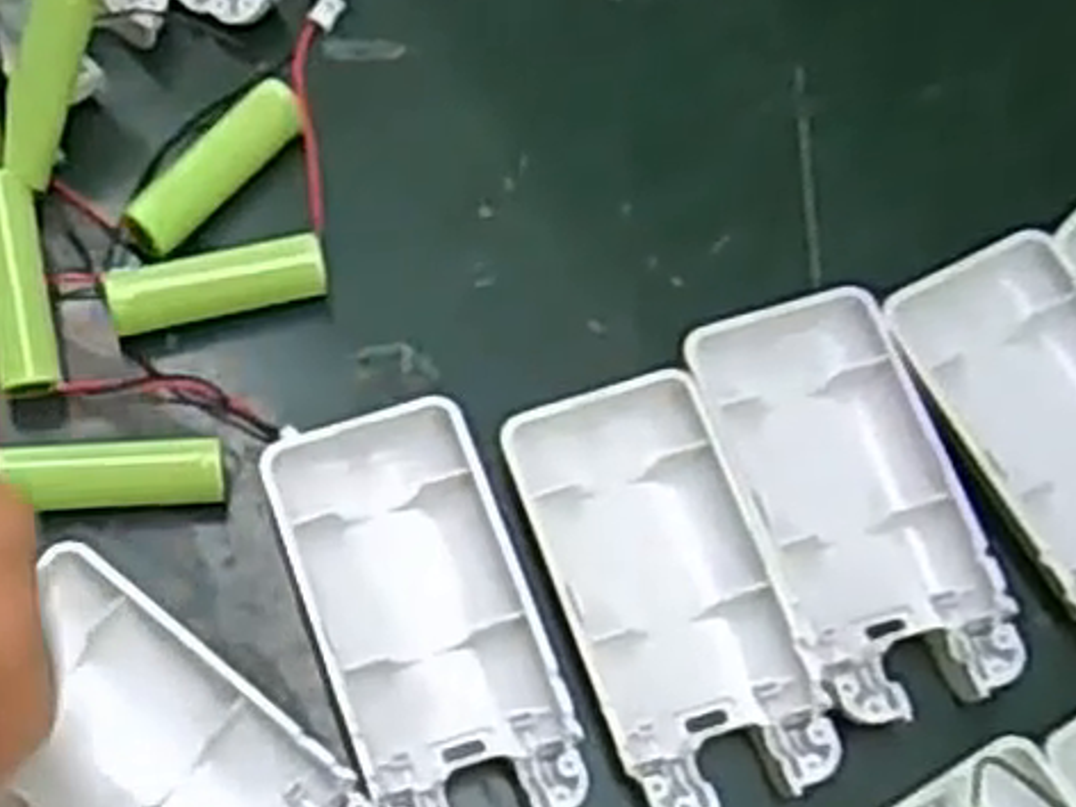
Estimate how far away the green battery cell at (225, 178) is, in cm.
36.5
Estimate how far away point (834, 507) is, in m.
0.337
